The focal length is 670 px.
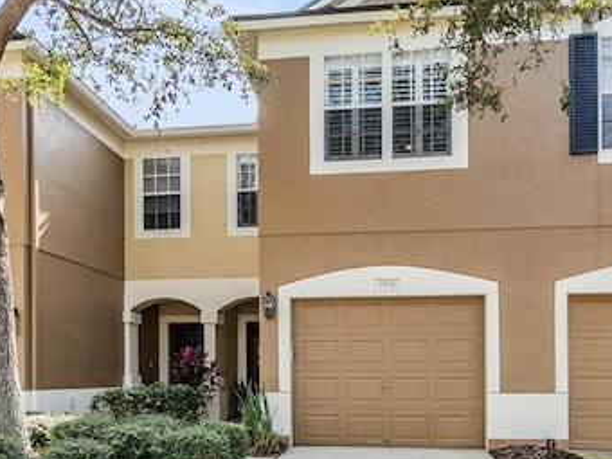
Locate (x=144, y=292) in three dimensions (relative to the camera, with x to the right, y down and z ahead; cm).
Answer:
(-342, 134, 1422)

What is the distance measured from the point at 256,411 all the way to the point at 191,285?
491 cm

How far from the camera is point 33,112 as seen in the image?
11.1 m

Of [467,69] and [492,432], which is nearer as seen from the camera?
[467,69]

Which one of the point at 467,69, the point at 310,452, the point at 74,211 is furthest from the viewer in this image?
the point at 74,211

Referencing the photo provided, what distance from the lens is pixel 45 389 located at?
10864 millimetres

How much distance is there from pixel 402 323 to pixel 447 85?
3450 millimetres

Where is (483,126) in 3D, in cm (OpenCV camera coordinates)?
(252, -146, 950)

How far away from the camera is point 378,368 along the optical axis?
31.7ft

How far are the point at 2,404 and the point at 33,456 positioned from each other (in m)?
0.60

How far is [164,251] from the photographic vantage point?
1420 cm

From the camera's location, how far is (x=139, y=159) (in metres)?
14.6

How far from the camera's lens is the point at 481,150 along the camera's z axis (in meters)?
9.51

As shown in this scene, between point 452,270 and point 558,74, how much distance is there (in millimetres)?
3129

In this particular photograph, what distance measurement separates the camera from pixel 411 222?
378 inches

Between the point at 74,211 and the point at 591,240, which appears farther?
the point at 74,211

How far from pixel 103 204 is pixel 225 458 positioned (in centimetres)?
789

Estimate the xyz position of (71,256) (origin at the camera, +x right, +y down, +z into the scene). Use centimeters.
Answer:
(-421, 48, 1204)

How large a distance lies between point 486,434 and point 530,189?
3.46 m

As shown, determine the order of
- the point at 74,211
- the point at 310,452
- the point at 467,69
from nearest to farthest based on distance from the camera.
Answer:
the point at 467,69
the point at 310,452
the point at 74,211

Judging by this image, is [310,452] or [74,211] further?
[74,211]

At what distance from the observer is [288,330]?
9777 millimetres

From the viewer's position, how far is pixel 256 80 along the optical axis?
8.64 m
